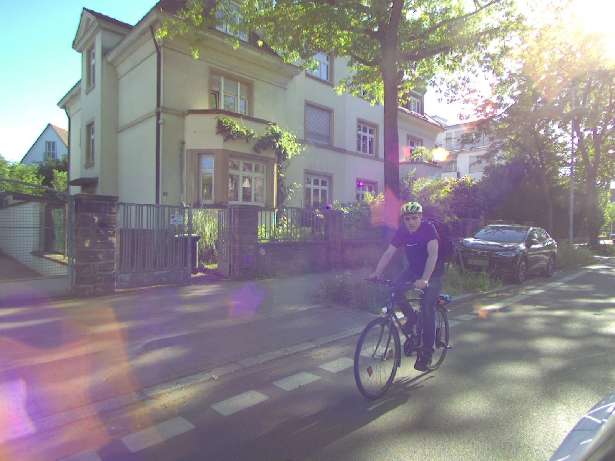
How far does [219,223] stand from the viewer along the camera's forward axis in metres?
10.2

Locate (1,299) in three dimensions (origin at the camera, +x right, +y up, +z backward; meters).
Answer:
(-4.98, -1.07, -5.99)

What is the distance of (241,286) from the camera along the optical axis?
818cm

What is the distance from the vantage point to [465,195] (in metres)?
24.3

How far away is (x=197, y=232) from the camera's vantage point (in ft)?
38.8

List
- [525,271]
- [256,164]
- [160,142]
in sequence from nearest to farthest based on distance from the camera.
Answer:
1. [525,271]
2. [160,142]
3. [256,164]

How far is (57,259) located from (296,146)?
1152 cm

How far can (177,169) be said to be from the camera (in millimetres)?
13245

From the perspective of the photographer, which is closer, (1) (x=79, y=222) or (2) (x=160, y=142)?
(1) (x=79, y=222)

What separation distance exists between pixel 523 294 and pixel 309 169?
11.1 metres

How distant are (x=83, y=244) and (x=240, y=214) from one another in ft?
11.5

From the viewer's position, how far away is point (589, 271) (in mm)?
14083

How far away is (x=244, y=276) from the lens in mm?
9202

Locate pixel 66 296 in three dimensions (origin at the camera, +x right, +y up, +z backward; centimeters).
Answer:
(-431, -113, -663)

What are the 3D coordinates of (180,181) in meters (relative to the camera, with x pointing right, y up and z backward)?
(-4.53, 1.66, -13.31)

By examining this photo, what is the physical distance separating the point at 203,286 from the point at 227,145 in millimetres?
6690

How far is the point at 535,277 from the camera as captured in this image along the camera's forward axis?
1189 cm

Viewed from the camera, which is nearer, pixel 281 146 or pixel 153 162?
pixel 153 162

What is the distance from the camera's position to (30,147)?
51.0 meters

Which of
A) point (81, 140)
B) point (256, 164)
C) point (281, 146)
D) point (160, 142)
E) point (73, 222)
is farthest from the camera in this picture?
point (81, 140)

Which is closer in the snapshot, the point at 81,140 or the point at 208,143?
the point at 208,143

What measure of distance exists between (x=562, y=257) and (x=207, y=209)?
44.2 ft

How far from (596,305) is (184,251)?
27.9 ft
